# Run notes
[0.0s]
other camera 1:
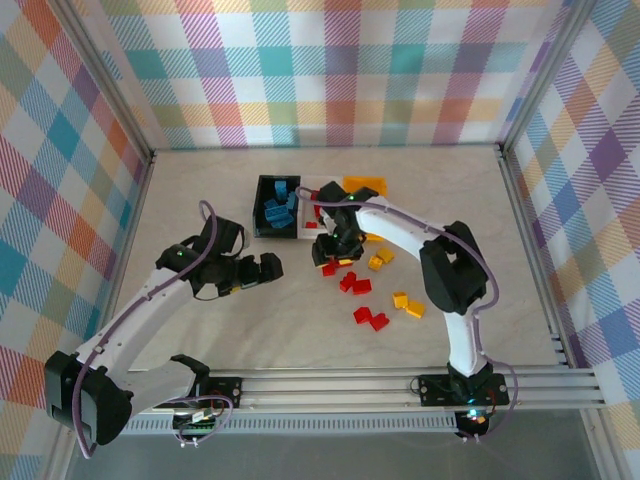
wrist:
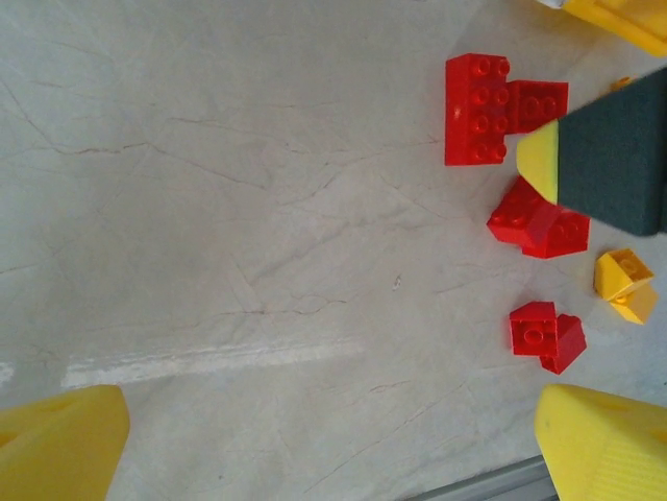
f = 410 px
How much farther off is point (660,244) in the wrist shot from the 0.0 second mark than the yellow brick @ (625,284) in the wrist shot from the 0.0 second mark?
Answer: About 6.1 centimeters
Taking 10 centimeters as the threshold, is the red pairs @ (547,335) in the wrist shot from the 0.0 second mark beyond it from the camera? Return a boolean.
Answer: True
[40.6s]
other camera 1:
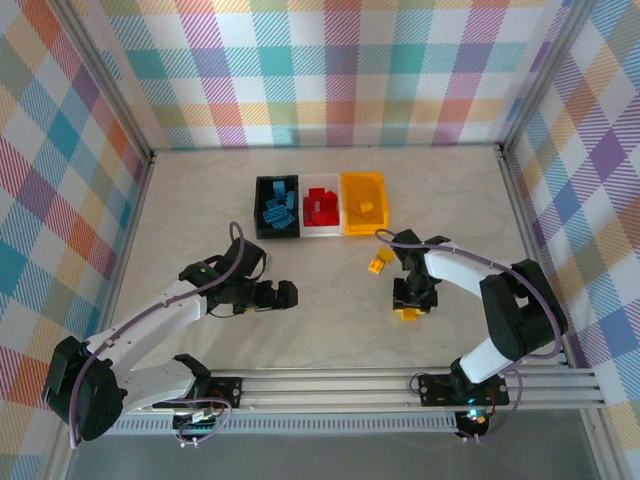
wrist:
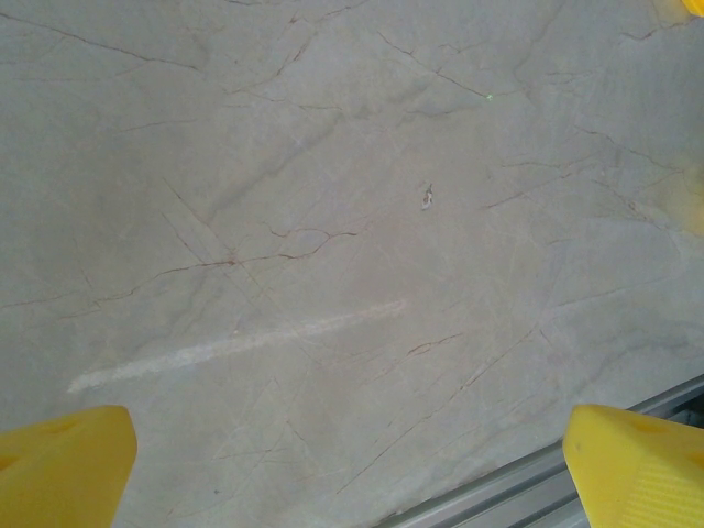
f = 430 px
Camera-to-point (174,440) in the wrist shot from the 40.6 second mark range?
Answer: About 16.7 centimeters
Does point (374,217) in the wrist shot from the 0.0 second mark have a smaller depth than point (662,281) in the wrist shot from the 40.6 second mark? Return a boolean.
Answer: True
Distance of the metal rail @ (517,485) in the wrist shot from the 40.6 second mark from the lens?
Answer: About 26.8 centimeters
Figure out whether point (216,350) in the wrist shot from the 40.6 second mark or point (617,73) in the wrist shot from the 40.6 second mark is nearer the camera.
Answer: Point (216,350) in the wrist shot from the 40.6 second mark
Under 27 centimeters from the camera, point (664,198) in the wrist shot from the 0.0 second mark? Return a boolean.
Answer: True
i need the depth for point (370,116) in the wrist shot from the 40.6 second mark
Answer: About 17.1 centimeters
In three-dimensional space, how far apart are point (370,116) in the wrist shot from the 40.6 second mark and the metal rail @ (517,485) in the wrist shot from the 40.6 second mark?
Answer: About 24.1 centimeters
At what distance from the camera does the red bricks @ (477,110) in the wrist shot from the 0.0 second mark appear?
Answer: About 24.0 centimeters
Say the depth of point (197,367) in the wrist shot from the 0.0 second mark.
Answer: About 21.5 centimeters
